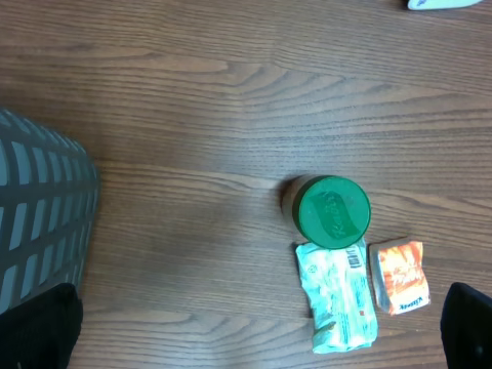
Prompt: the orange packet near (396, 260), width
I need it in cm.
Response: Looks like 5.3 cm.

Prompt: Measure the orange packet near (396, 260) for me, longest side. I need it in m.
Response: Maybe 0.077 m.

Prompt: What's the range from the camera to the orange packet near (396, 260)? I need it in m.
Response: Maybe 0.357 m.

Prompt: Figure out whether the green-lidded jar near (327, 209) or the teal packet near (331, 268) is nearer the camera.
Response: The nearer one is the green-lidded jar.

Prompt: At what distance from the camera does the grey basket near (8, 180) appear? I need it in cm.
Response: About 15.9 cm from the camera.

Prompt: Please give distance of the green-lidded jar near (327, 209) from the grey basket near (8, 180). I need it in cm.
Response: 23.2 cm

